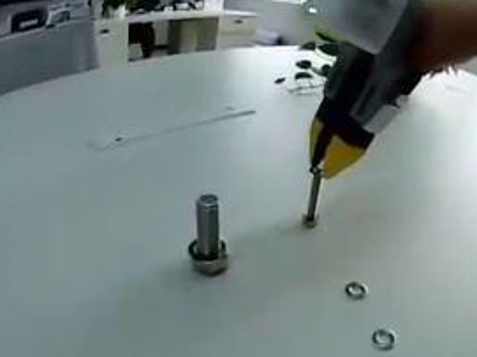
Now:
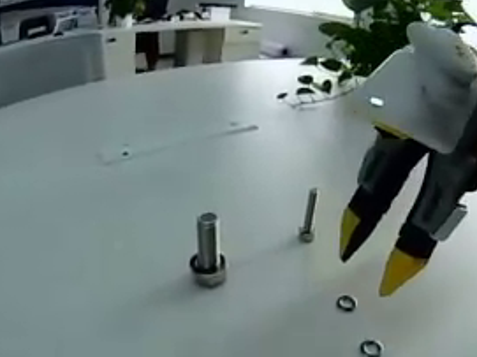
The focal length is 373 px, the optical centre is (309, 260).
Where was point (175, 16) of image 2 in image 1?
[168, 7]
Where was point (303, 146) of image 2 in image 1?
[303, 131]
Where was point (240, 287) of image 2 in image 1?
[243, 274]
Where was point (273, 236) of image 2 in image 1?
[276, 222]
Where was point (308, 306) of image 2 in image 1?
[315, 294]
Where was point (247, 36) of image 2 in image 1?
[241, 25]
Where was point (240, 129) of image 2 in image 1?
[237, 113]
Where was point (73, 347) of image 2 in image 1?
[66, 341]
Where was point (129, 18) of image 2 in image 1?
[122, 9]
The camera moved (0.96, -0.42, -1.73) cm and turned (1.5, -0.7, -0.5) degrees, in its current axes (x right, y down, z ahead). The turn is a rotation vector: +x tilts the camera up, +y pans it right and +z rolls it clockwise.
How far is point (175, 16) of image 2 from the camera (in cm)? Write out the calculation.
Same point in image 1: (168, 7)
Lens distortion: too large to triangulate
Depth by eye ≈ 293.2 cm
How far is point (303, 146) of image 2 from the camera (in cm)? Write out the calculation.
Same point in image 1: (303, 131)
Lens distortion: too large to triangulate
Depth by eye ≈ 61.4 cm
